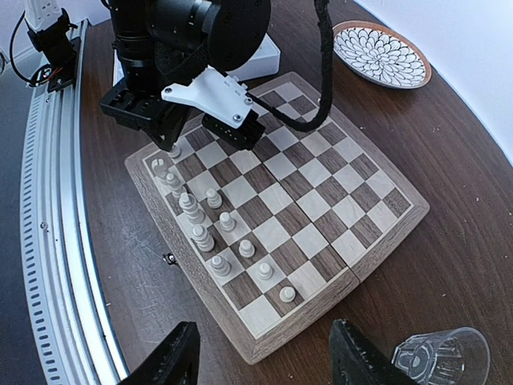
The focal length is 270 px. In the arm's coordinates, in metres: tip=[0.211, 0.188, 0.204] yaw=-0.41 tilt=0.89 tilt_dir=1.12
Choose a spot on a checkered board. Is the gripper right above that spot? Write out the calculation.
Checkered board: at (310, 198)
Going straight down, the gripper lands at: (257, 327)
Error right in the picture ~ 0.061 m
Error up in the picture ~ 0.138 m
Picture right, in the arm's axes = (cos(yaw), sin(yaw)) = (cos(-0.41), sin(-0.41)) = (0.917, -0.399)
Picture up, in the arm's axes = (-sin(yaw), cos(yaw)) = (0.399, 0.917)
Move = error right * picture right + error up * picture up = 0.061 * (0.917, -0.399) + 0.138 * (0.399, 0.917) = (0.111, 0.102) m
Target = tip + move = (0.211, 0.188) + (0.111, 0.102) = (0.322, 0.290) m
Length of the move = sqrt(0.111**2 + 0.102**2) = 0.151 m
Lined up (within 0.02 m)? 0.151 >= 0.02, so no
